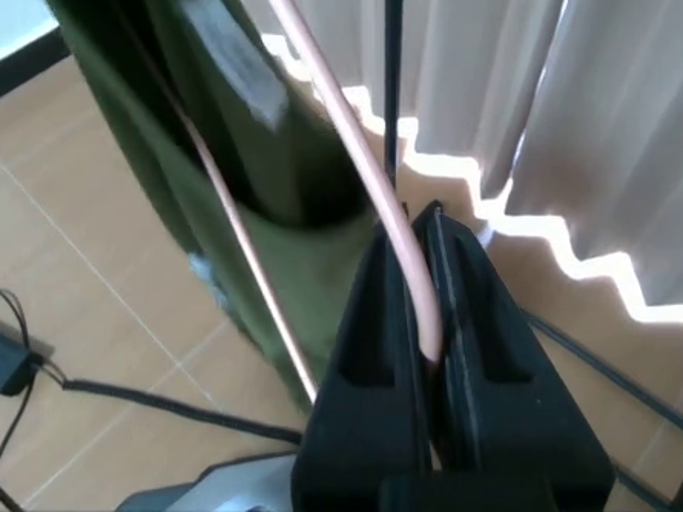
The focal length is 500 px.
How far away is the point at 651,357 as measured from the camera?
949 millimetres

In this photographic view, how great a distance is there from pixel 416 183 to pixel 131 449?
0.813 metres

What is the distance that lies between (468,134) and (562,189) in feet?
0.737

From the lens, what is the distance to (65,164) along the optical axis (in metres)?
1.321

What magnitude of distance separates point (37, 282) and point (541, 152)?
112.5cm

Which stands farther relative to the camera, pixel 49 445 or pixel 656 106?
pixel 49 445

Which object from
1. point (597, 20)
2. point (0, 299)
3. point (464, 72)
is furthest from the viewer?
point (0, 299)

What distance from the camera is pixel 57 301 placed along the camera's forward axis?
113.9 centimetres

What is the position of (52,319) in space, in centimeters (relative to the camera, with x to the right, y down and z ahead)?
(-61.8, 13.7, 112.1)

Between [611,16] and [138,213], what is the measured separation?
3.458 feet

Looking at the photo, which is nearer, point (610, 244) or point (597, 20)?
point (597, 20)

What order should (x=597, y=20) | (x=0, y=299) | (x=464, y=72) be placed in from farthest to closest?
(x=0, y=299) → (x=464, y=72) → (x=597, y=20)

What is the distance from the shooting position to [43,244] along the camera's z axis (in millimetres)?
1214

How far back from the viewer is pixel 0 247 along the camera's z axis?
122.4 cm

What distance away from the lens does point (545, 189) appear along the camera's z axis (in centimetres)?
101.2

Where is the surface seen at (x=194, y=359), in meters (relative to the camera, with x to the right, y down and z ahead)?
(-0.295, 0.211, 1.042)

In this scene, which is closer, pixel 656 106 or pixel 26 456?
pixel 656 106

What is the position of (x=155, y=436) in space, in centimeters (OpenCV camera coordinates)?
(-35.0, 34.4, 98.0)

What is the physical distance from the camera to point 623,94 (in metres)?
0.722

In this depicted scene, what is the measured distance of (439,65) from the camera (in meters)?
0.930

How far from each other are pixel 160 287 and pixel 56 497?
0.432 metres

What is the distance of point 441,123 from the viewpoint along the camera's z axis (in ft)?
3.460

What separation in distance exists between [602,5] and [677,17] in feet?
0.313
